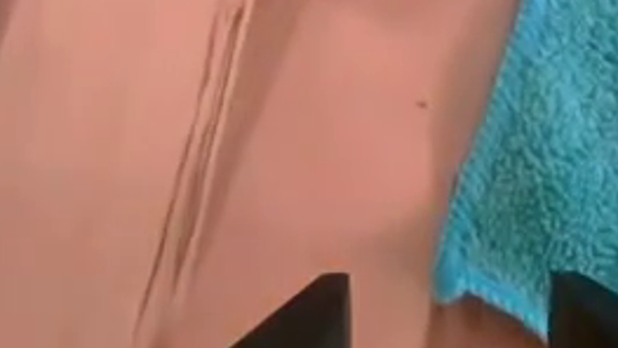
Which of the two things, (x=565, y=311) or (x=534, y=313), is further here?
(x=534, y=313)

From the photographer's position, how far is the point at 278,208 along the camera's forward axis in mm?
140

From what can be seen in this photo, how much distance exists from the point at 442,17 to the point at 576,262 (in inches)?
2.08

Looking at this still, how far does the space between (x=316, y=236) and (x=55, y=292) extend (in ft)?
0.153

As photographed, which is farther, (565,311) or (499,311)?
(499,311)

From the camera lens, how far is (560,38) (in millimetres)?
145

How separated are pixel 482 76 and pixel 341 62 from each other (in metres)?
0.027

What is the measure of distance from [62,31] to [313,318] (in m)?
0.084

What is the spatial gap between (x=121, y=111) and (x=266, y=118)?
0.087ft

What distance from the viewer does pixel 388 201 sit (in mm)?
140

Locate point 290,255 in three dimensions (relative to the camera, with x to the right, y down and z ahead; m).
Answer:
(-0.003, 0.015, 0.139)

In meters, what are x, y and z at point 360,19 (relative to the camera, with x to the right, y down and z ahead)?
(0.010, -0.029, 0.145)

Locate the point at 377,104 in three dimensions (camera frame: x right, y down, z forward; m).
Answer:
(0.013, -0.013, 0.143)

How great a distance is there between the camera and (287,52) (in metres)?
0.144

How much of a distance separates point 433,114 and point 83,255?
0.068 metres

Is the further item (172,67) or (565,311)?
(172,67)

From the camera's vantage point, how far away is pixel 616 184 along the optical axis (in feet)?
0.459

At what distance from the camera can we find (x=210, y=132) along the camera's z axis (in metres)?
0.142

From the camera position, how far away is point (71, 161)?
14.1 centimetres

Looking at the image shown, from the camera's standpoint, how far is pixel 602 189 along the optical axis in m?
0.140

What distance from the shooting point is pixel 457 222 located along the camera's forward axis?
139 mm
